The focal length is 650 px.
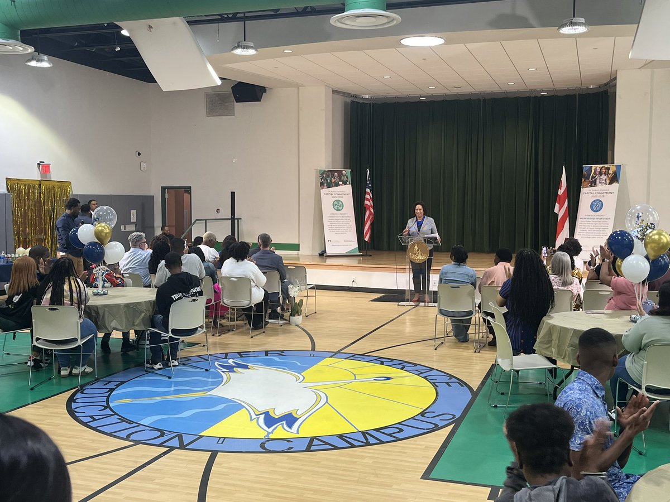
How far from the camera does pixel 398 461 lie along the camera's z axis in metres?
4.25

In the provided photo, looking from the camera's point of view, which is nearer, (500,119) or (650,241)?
(650,241)

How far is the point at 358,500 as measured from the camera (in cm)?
365

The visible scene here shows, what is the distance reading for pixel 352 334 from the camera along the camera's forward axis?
27.3 ft

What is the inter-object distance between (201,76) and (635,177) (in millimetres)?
8320

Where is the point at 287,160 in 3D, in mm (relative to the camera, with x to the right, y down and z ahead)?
(-1145, -2164, 15477)

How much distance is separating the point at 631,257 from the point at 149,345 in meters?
4.61

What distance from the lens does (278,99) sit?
15406mm

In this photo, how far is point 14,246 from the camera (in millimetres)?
12609

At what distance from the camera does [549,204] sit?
51.8 feet

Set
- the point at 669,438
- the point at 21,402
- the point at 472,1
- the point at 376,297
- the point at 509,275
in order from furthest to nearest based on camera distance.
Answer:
the point at 376,297 → the point at 472,1 → the point at 509,275 → the point at 21,402 → the point at 669,438

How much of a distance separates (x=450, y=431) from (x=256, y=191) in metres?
11.7

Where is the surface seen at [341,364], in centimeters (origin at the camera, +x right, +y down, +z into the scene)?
(7, 119, 675)

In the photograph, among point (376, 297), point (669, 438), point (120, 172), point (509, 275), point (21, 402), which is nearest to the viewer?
point (669, 438)

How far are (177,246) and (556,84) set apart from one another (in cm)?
1008

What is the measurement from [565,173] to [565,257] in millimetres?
8088

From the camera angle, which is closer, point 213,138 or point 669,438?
point 669,438

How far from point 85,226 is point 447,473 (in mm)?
5086

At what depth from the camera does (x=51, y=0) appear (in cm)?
703

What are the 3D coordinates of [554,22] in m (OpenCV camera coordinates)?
(3.08, -3.21, 9.04)

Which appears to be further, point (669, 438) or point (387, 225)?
point (387, 225)

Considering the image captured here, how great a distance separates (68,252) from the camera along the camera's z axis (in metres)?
10.3

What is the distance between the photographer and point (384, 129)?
1702 cm
